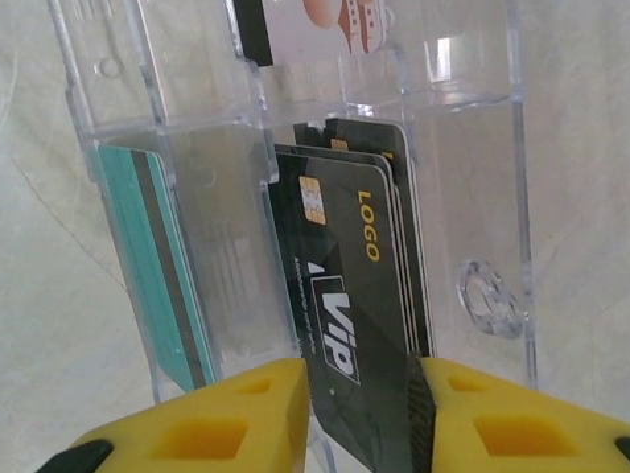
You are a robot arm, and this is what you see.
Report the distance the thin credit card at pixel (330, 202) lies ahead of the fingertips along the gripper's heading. Around 3.3 centimetres.
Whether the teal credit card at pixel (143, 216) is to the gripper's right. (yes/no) No.
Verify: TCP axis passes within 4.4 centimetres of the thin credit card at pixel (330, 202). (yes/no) Yes.
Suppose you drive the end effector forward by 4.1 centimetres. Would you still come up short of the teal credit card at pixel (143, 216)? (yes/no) Yes.
